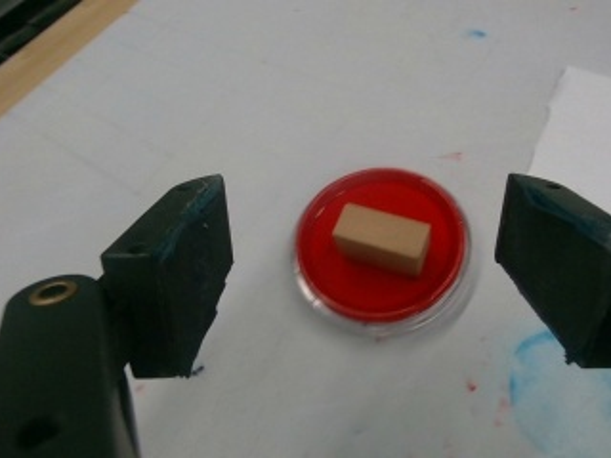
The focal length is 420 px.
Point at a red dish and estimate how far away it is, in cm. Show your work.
Position in the image: (369, 294)
Edge pixels: (296, 245), (468, 245)
Span in pixels = 468 - 296 = 172 px
Actual span ≈ 7.5 cm
Distance = focal length × actual span / span in pixels = 420 × 7.5 / 172 = 18.3 cm
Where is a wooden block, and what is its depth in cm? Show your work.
Position in the image: (380, 239)
Edge pixels: (334, 227), (426, 251)
Span in pixels = √((426 - 334)² + (251 - 227)²) = 95 px
Actual span ≈ 3.7 cm
Distance = focal length × actual span / span in pixels = 420 × 3.7 / 95 = 16.4 cm
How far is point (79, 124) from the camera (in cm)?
27.9
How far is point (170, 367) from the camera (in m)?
0.080
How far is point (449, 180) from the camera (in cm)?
20.9
